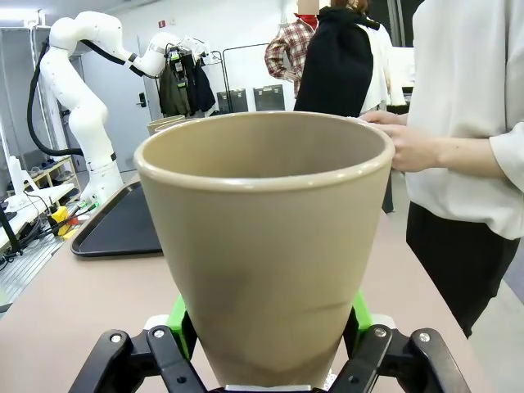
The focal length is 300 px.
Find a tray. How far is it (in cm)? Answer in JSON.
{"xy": [120, 229], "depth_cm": 53.6}
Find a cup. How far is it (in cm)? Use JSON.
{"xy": [264, 200], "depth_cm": 6.2}
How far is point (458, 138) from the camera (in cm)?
36.4
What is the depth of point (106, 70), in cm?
382.0
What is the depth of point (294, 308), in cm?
7.9
